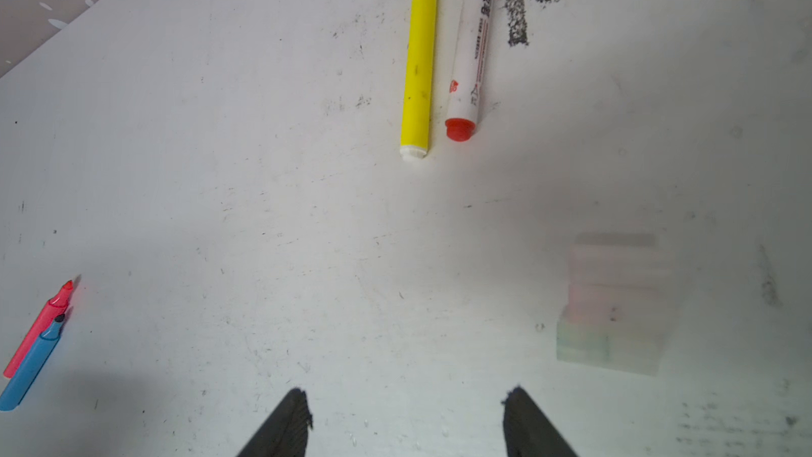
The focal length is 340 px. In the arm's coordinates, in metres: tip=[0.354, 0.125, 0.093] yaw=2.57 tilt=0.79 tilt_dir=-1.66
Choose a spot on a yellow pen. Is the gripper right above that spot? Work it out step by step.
Yellow pen: at (419, 64)
Spot straight below the gripper: (475, 353)
Error right in the image ≈ -0.020 m
Error up in the image ≈ 0.144 m
Image right, in the arm's axes = (cos(yaw), sin(yaw)) = (cos(2.57), sin(2.57)) = (-0.841, 0.541)
Image up, in the arm's axes = (-sin(yaw), cos(yaw)) = (-0.541, -0.841)
Move = error right × image right + error up × image up = -0.020 × (-0.841, 0.541) + 0.144 × (-0.541, -0.841) = (-0.061, -0.132) m
New position = tip + move = (0.354, 0.125) + (-0.061, -0.132) = (0.293, -0.007) m
Length of the move = √((-0.061)² + (-0.132)²) = 0.145 m
Lined up (within 0.02 m)? 0.145 ≥ 0.02, so no
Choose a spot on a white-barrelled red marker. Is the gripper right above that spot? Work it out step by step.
White-barrelled red marker: at (472, 27)
Spot straight below the gripper: (475, 353)
Error right in the image ≈ 0.010 m
Error up in the image ≈ 0.154 m
Image right, in the arm's axes = (cos(yaw), sin(yaw)) = (cos(2.57), sin(2.57)) = (-0.841, 0.541)
Image up, in the arm's axes = (-sin(yaw), cos(yaw)) = (-0.541, -0.841)
Move = error right × image right + error up × image up = 0.010 × (-0.841, 0.541) + 0.154 × (-0.541, -0.841) = (-0.092, -0.124) m
New position = tip + move = (0.354, 0.125) + (-0.092, -0.124) = (0.262, 0.001) m
Length of the move = √((-0.092)² + (-0.124)²) = 0.154 m
Lined up (within 0.02 m)? 0.154 ≥ 0.02, so no
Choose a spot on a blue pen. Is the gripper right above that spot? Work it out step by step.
Blue pen: at (31, 366)
Spot straight below the gripper: (475, 353)
Error right in the image ≈ -0.432 m
Error up in the image ≈ -0.036 m
Image right, in the arm's axes = (cos(yaw), sin(yaw)) = (cos(2.57), sin(2.57)) = (-0.841, 0.541)
Image up, in the arm's axes = (-sin(yaw), cos(yaw)) = (-0.541, -0.841)
Move = error right × image right + error up × image up = -0.432 × (-0.841, 0.541) + (-0.036) × (-0.541, -0.841) = (0.383, -0.203) m
New position = tip + move = (0.354, 0.125) + (0.383, -0.203) = (0.737, -0.078) m
Length of the move = √(0.383² + (-0.203)²) = 0.433 m
Lined up (within 0.02 m)? 0.433 ≥ 0.02, so no
